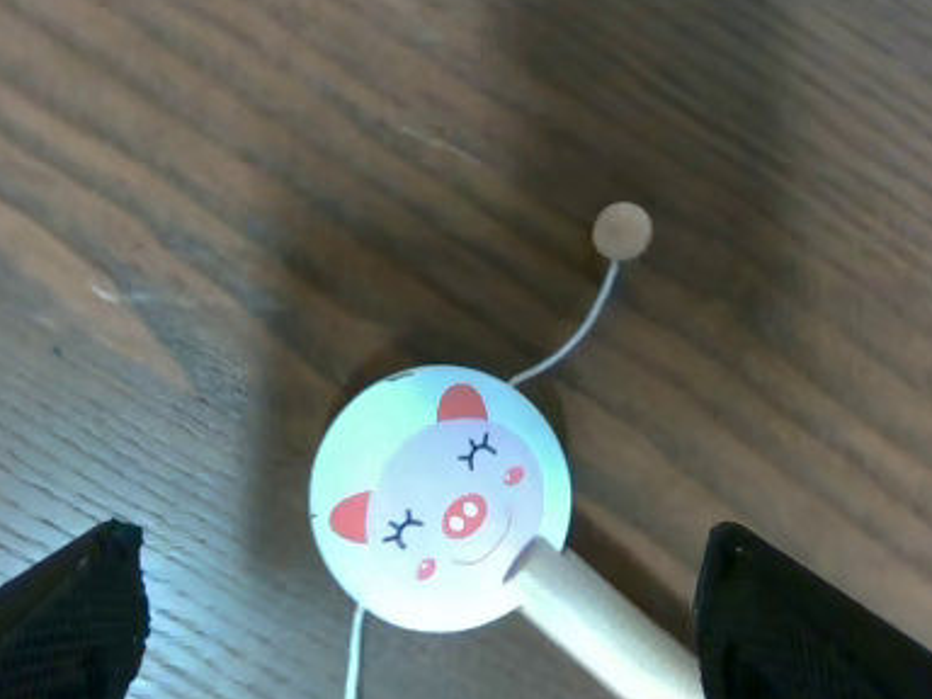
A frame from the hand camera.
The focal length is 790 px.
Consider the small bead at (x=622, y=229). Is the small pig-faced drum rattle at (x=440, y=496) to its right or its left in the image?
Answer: left
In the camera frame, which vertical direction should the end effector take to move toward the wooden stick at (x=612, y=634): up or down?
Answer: down
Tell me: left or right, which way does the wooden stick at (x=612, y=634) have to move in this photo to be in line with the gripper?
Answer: left
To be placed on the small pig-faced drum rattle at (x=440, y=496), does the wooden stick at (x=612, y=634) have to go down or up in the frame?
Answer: up
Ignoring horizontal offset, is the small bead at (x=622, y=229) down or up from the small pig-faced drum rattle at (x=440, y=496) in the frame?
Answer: up
